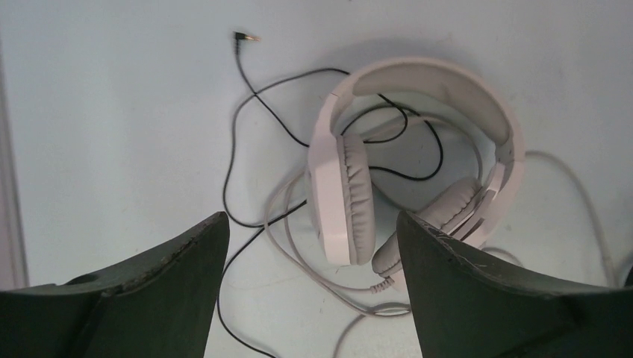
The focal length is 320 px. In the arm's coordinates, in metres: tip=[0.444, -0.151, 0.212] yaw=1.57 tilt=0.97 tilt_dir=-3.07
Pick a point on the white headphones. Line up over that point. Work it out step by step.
White headphones: pixel (466, 209)
Spot straight below the gripper: (329, 213)
Error right in the picture ~ 0.102 m
Error up in the picture ~ 0.002 m
Picture right, in the arm's axes = (cos(yaw), sin(yaw)) = (cos(1.57), sin(1.57)) = (0.001, 1.000)
Picture up, in the arm's axes = (-sin(yaw), cos(yaw)) = (-1.000, 0.001)
Move = error right * picture right + error up * picture up = 0.102 * (0.001, 1.000) + 0.002 * (-1.000, 0.001) = (-0.002, 0.102) m
Target = tip + move = (0.444, -0.151) + (-0.002, 0.102) = (0.442, -0.049) m
Length of the move = sqrt((-0.002)**2 + 0.102**2) = 0.102 m
Lined up before moving (within 0.02 m)? 0.102 >= 0.02, so no
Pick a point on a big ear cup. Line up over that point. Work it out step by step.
Big ear cup: pixel (352, 154)
Spot straight below the gripper: (329, 213)
Error right in the picture ~ 0.018 m
Error up in the picture ~ 0.046 m
Picture right, in the arm's axes = (cos(yaw), sin(yaw)) = (cos(1.57), sin(1.57)) = (0.001, 1.000)
Picture up, in the arm's axes = (-sin(yaw), cos(yaw)) = (-1.000, 0.001)
Move = error right * picture right + error up * picture up = 0.018 * (0.001, 1.000) + 0.046 * (-1.000, 0.001) = (-0.046, 0.018) m
Target = tip + move = (0.444, -0.151) + (-0.046, 0.018) = (0.398, -0.133) m
Length of the move = sqrt((-0.046)**2 + 0.018**2) = 0.049 m
Lined up before moving (within 0.02 m)? 0.049 >= 0.02, so no
